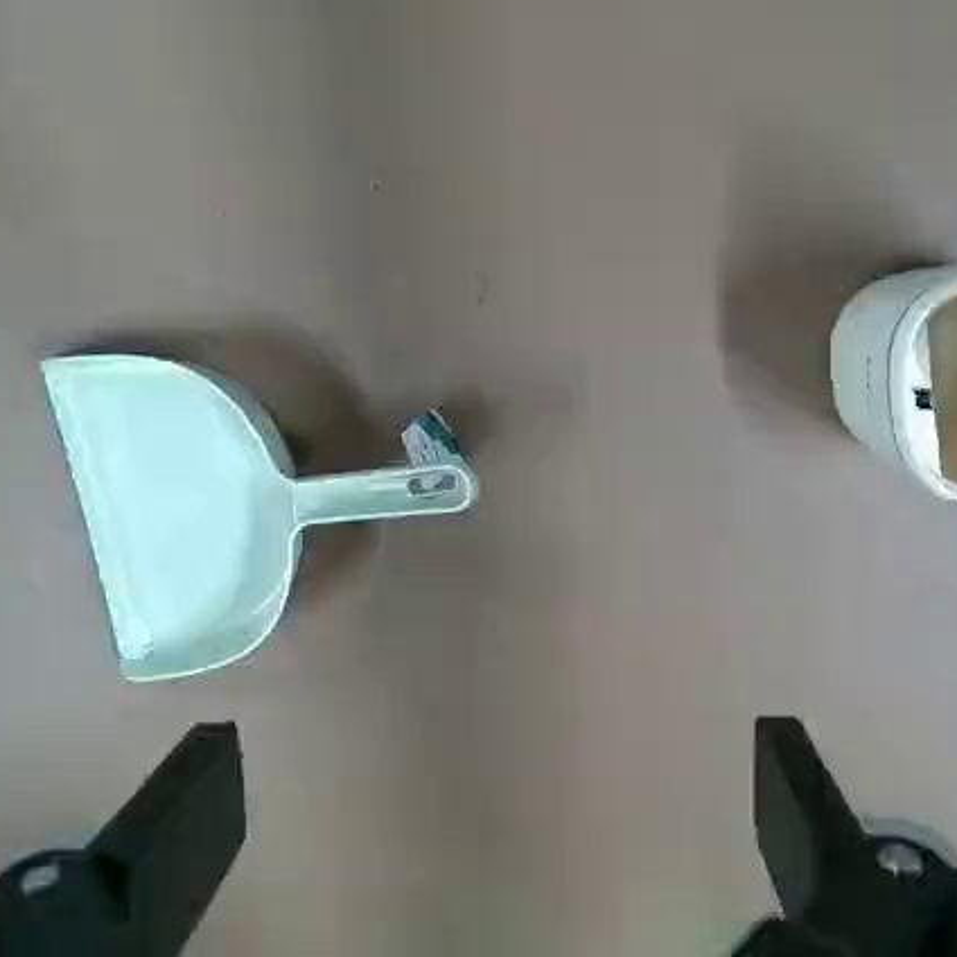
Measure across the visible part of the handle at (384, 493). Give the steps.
Actual span: about 11.6 cm
Edge pixels: (294, 502), (474, 485)
Apparent span = sqrt((474 - 294)^2 + (502 - 485)^2) = 181 px
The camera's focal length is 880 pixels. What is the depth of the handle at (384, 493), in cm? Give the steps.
Depth = focal length * actual span / apparent span = 880 * 11.6 / 181 = 56.4 cm
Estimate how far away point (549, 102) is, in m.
0.57
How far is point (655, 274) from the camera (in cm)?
59.1
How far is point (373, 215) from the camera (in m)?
0.58
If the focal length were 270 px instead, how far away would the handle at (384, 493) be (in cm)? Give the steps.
Depth = focal length * actual span / apparent span = 270 * 11.6 / 181 = 17.3 cm
